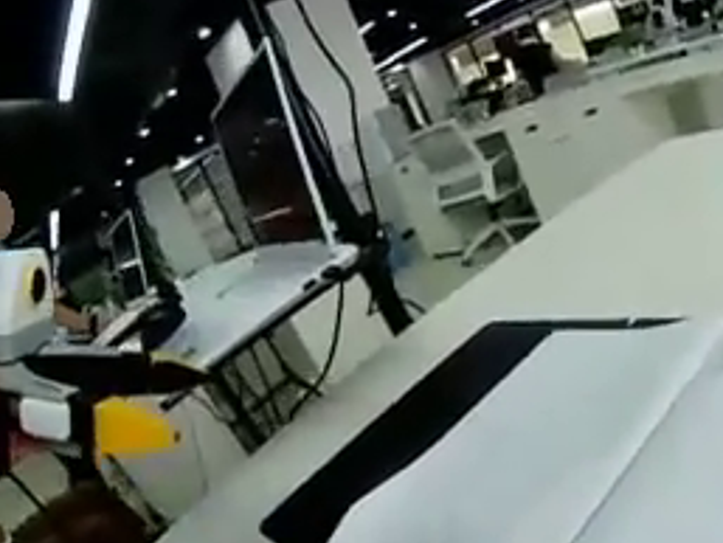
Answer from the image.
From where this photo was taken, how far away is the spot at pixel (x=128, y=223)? The depth of the spot at pixel (x=128, y=223) is 150.0 cm.
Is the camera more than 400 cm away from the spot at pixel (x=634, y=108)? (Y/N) N
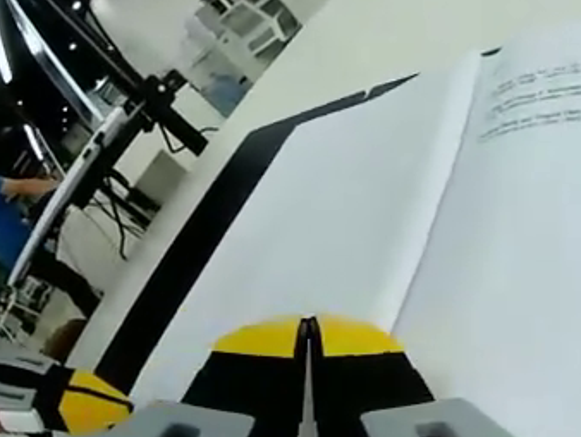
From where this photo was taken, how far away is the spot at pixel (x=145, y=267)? The depth of the spot at pixel (x=145, y=267) is 40.0 cm.
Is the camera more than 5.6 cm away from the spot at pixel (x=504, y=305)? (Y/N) Y
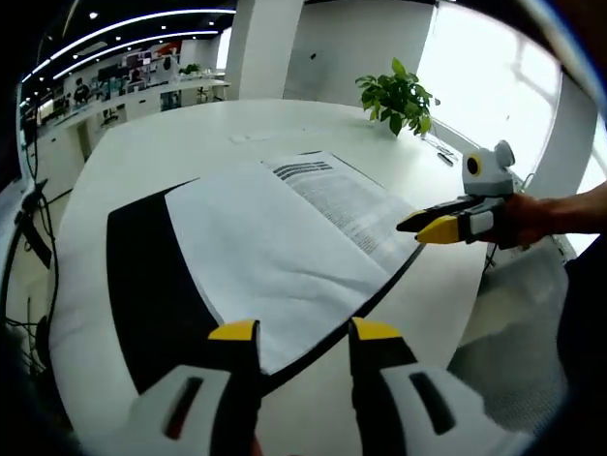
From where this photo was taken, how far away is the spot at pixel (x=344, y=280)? The depth of the spot at pixel (x=344, y=280) is 21.6 cm.
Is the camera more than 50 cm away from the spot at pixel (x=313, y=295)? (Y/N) N
